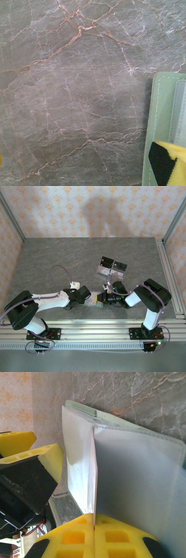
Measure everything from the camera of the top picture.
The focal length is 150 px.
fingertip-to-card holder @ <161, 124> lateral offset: 6 cm to the right
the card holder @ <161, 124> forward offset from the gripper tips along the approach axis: 2 cm
